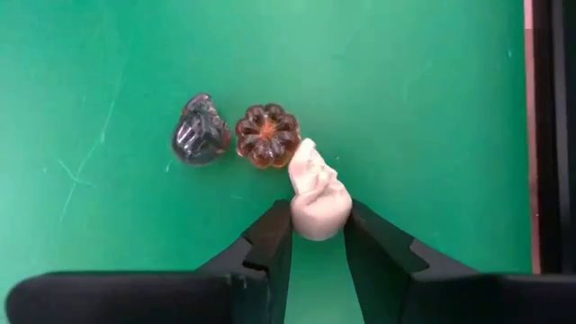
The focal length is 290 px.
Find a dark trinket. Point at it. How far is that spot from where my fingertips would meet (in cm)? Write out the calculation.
Where the fingertips would meet: pixel (320, 212), depth ~ 10.9 cm
Dark trinket: pixel (202, 131), depth ~ 10.0 cm
Ahead = object depth - fingertip depth = 10.0 - 10.9 = -0.9 cm
Right of the fingertips ~ -4.1 cm
Down from the fingertips ~ -2.9 cm
Straight-line distance = sqrt(ahead**2 + right**2 + down**2) = sqrt((-0.9)**2 + (-4.1)**2 + (-2.9)**2) = 5.1 cm
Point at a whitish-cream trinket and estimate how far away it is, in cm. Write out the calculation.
Location: (317, 193)
Opposite edges: (318, 151), (323, 239)
Span in pixels = sqrt((323 - 318)**2 + (239 - 151)**2) = 88 px
Real span ~ 3.0 cm
Distance from the camera = focal length * real span / span in pixels = 290 * 3.0 / 88 = 9.9 cm
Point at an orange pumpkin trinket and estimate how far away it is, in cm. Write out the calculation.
Location: (266, 136)
Opposite edges: (236, 135), (300, 135)
Span in pixels = 300 - 236 = 64 px
Real span ~ 2.3 cm
Distance from the camera = focal length * real span / span in pixels = 290 * 2.3 / 64 = 10.4 cm
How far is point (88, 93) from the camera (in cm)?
11.6
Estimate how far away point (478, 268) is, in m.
0.11
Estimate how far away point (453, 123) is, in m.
0.12
